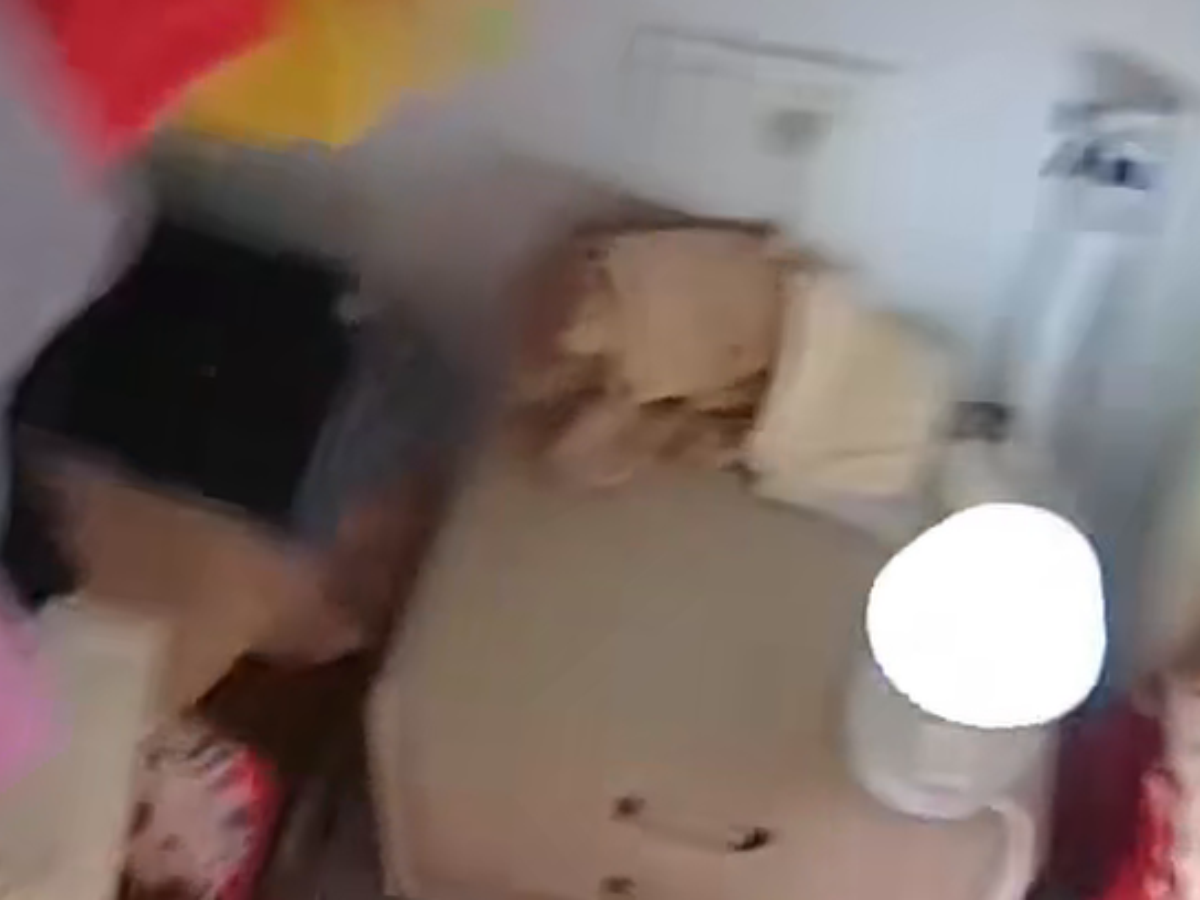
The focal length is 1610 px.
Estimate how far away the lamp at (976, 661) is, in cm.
103.6
